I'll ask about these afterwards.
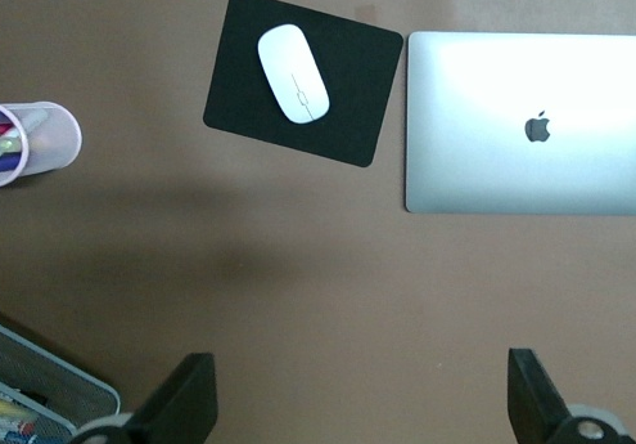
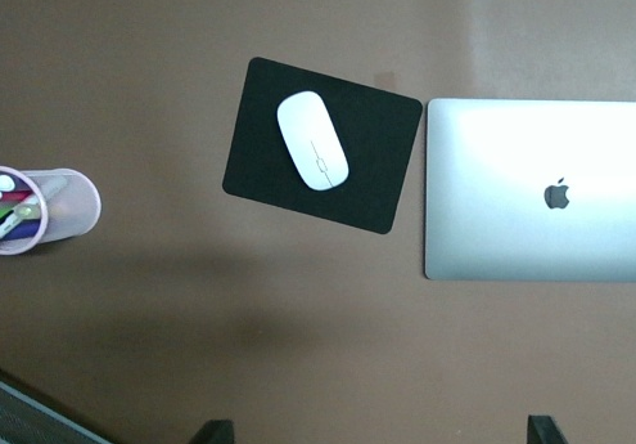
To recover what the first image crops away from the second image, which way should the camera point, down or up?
Up
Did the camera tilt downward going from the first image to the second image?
No
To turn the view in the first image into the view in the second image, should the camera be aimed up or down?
Up
